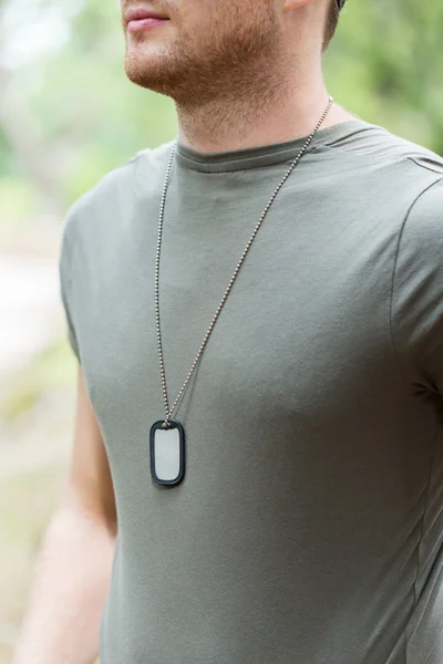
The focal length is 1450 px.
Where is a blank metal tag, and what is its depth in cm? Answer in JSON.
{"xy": [167, 453], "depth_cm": 115.0}
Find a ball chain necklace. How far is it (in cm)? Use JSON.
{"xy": [170, 426], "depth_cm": 115.0}
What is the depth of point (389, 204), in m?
1.08
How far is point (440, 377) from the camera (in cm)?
104.7
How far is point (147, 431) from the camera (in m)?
1.17
